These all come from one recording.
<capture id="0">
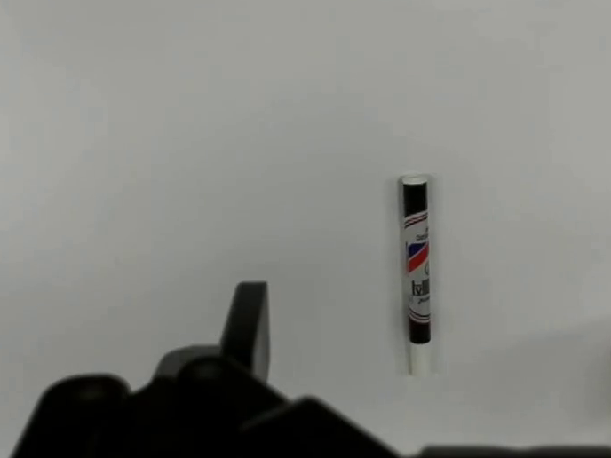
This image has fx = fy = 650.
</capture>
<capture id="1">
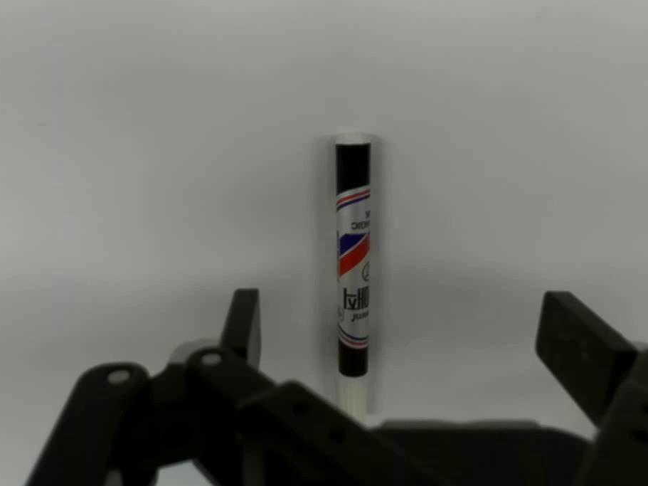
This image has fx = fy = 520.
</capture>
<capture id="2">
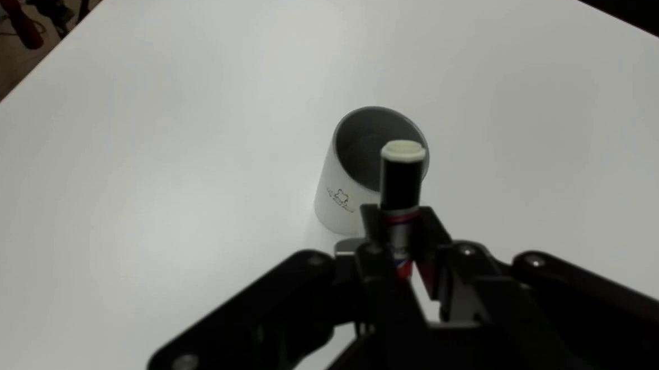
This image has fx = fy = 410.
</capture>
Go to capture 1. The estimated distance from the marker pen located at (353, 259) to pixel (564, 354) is 11.0cm.
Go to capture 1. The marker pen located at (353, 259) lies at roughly 24.1cm from the camera.
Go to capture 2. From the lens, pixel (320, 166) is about 46.8cm away.
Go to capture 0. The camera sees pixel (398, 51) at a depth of 40.7cm.
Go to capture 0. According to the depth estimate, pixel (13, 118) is 41.3cm from the camera.
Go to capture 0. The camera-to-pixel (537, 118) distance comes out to 42.2cm.
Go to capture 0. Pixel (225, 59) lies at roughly 40.6cm from the camera.
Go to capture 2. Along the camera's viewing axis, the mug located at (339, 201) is 36.7cm out.
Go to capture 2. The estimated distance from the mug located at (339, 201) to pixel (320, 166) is 10.9cm.
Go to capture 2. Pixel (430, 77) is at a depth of 55.9cm.
